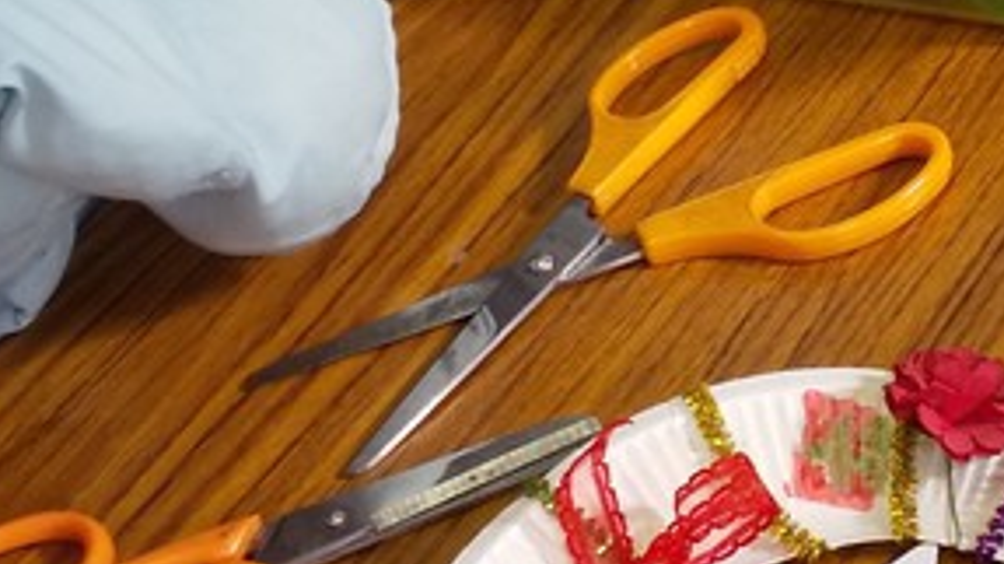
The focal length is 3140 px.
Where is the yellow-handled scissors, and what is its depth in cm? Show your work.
Pixel: (652, 232)
Edges: (253, 380), (932, 127)
Size in pixels = sqrt((932 - 253)^2 + (380 - 127)^2) = 725 px
True size: about 17.1 cm
Depth = focal length * true size / size in pixels = 3140 * 17.1 / 725 = 74.1 cm
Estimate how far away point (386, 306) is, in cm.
74.7
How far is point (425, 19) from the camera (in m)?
0.83
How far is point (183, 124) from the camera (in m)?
0.70
